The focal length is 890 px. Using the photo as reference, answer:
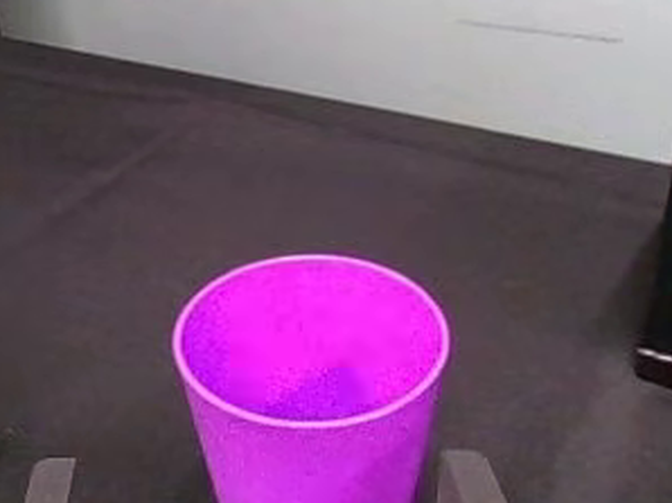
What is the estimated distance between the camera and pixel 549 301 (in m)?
0.352

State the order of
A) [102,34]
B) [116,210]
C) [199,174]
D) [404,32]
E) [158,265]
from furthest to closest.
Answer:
1. [102,34]
2. [404,32]
3. [199,174]
4. [116,210]
5. [158,265]

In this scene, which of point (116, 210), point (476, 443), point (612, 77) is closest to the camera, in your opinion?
point (476, 443)

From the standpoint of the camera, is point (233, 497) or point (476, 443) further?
point (476, 443)

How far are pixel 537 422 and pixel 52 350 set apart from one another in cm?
17.6

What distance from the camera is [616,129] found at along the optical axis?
0.713m

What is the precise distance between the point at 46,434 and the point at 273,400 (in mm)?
93

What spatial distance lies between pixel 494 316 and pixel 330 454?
0.167 meters

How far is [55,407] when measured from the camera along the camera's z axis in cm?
30.7

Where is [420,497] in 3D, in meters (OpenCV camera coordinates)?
(0.024, 0.073, 0.276)

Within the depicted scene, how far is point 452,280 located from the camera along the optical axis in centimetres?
36.4

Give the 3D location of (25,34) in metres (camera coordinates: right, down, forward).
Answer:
(-0.379, -0.265, 1.034)

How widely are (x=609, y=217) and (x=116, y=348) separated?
0.215 metres

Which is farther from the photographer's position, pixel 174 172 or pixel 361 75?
pixel 361 75

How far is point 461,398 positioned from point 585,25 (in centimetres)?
45.3

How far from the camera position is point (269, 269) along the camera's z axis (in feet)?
0.772

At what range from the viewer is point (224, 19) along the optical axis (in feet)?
2.816

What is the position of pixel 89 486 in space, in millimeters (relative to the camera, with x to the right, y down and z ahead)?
(-79, 75, 278)

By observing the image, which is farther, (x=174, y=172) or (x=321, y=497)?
(x=174, y=172)

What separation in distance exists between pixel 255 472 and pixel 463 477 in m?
0.049

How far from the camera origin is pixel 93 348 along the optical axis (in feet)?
1.095

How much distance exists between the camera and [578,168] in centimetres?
43.3

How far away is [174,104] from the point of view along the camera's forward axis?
511 mm
